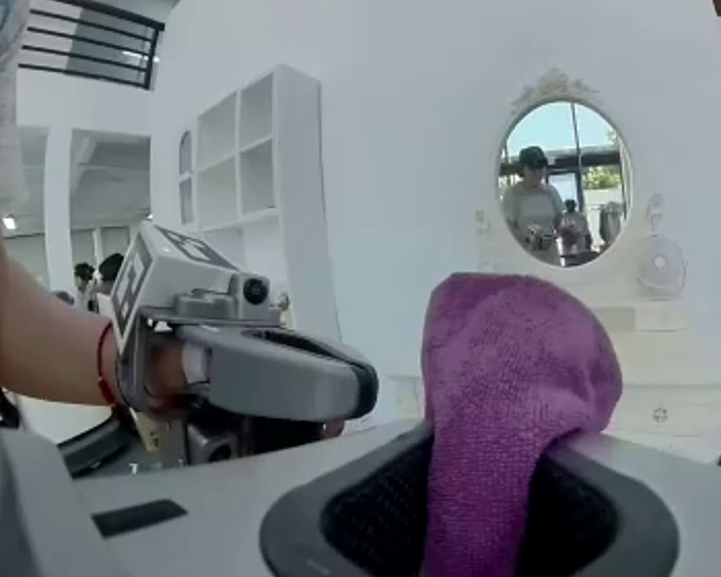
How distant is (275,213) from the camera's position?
1.294 metres

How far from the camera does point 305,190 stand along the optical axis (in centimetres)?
135.6

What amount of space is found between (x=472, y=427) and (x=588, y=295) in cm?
98.1

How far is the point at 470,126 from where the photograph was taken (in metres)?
0.951

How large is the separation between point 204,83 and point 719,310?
9.954ft

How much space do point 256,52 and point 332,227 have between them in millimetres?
1228

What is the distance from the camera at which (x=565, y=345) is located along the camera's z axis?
8.8 centimetres

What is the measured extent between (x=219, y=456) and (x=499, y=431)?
0.175m

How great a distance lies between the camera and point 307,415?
0.430 ft

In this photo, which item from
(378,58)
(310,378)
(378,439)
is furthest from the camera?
(378,58)

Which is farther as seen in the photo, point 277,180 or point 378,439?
point 277,180

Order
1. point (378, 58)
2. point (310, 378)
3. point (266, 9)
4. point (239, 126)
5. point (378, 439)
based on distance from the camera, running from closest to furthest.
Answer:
point (378, 439)
point (310, 378)
point (378, 58)
point (239, 126)
point (266, 9)

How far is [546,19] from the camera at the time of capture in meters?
0.706

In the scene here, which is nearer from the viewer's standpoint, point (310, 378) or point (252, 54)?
point (310, 378)

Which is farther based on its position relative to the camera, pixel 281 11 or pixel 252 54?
pixel 252 54

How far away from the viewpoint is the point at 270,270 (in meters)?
1.627

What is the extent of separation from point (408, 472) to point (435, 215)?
1.093 m

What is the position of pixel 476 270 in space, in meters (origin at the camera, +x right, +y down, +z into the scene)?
(0.400, -0.059, 1.033)

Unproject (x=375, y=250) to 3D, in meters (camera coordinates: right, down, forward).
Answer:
(0.060, -0.156, 1.295)

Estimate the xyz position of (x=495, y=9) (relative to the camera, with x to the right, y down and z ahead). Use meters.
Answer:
(0.404, -1.023, 0.805)

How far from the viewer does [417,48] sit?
3.354ft

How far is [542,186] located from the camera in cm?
84.9

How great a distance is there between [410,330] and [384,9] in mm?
1393
